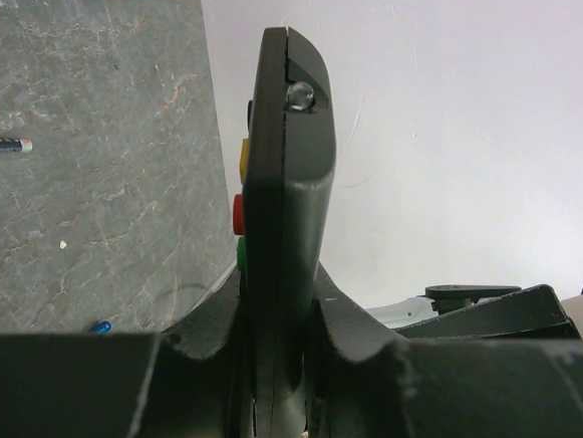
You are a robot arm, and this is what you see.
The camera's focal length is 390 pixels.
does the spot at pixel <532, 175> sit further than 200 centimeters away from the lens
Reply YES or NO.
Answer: NO
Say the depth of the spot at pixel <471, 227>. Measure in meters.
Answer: 0.782 meters from the camera.
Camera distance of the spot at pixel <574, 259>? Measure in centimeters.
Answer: Somewhere near 77.8 centimeters.
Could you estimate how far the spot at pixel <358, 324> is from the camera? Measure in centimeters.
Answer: It's about 8.4 centimeters away.
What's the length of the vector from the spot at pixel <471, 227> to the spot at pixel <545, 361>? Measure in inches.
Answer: Approximately 32.1 inches.
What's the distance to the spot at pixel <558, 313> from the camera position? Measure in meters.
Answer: The camera is 0.193 meters from the spot at pixel <558, 313>.
